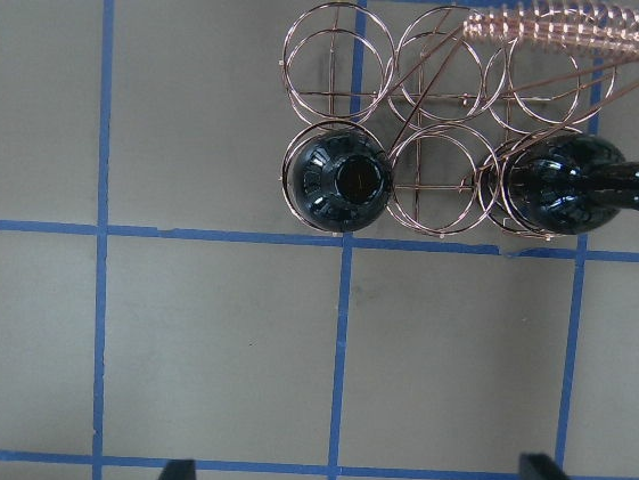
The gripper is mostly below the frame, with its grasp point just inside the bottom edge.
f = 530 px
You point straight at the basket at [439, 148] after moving 108mm to the right and 147mm up.
